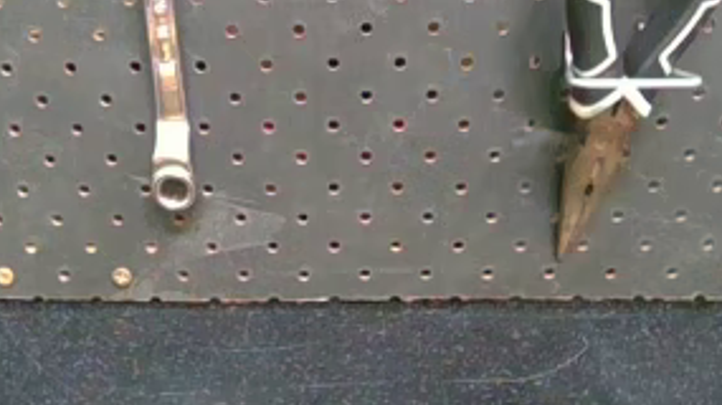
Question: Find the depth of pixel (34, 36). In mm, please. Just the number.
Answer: 313

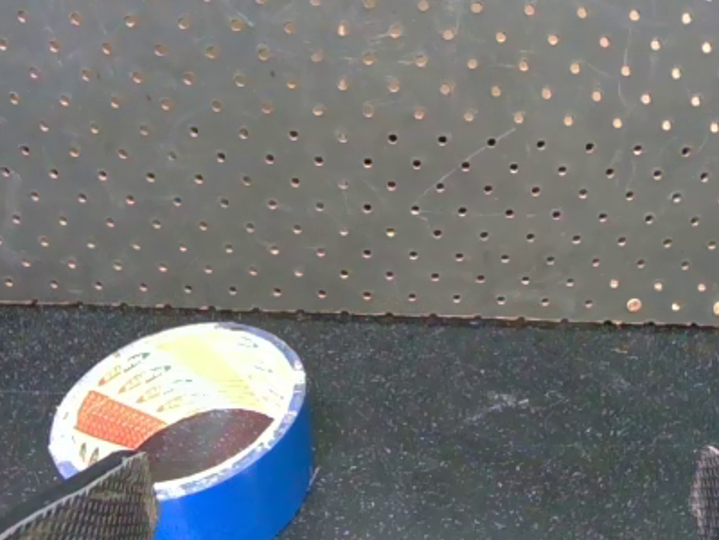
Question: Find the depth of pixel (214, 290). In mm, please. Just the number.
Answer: 350

